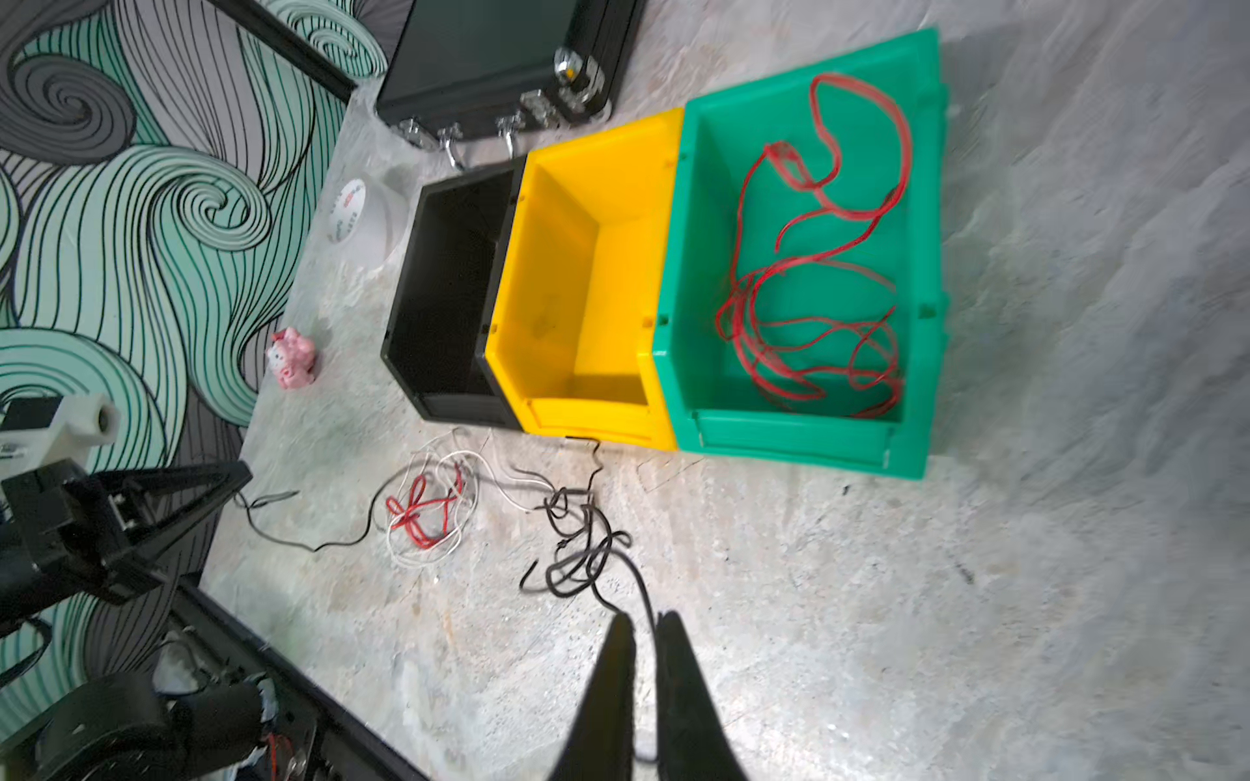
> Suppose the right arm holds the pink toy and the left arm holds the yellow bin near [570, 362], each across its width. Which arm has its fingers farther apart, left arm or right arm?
Left arm.
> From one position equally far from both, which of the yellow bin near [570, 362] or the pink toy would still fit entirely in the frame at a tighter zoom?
The pink toy.
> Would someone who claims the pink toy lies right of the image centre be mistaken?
Yes.
